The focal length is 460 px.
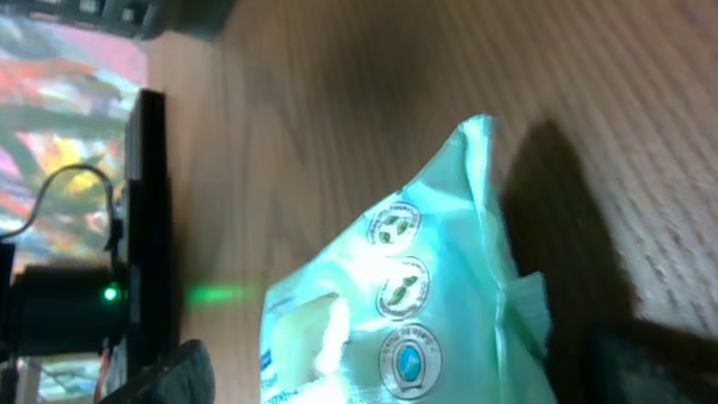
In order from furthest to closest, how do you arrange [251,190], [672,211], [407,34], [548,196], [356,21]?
[251,190] > [356,21] > [407,34] > [548,196] > [672,211]

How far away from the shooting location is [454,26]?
0.141 m

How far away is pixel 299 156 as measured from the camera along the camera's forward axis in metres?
0.212

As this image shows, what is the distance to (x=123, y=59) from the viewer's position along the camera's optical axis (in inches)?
33.05

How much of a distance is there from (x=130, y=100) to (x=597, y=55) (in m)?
0.978

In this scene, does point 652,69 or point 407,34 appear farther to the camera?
point 407,34

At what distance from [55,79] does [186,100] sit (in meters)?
0.638

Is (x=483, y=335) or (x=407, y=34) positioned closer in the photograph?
(x=483, y=335)

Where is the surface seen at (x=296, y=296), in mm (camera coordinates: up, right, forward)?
(-26, -17, 125)

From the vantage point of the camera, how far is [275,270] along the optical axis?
21.5 centimetres

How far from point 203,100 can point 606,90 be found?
30.2 centimetres

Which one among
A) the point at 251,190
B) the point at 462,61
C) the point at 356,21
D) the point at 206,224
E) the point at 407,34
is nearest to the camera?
the point at 462,61

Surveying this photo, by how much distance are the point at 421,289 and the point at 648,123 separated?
5.9 cm

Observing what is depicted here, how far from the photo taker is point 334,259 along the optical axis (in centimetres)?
11.7

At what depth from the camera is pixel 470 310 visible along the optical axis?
0.308ft

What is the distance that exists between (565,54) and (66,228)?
1493 mm

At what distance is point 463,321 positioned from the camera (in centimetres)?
9.3

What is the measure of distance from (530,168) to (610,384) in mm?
52

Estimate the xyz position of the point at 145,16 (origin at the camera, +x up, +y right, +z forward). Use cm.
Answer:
(12.2, -14.0, 30.8)

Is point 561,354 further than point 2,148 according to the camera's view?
No

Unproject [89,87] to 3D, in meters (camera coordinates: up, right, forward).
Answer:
(0.213, -0.502, 0.880)

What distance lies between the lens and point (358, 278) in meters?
0.110

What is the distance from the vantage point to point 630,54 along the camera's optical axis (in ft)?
0.313
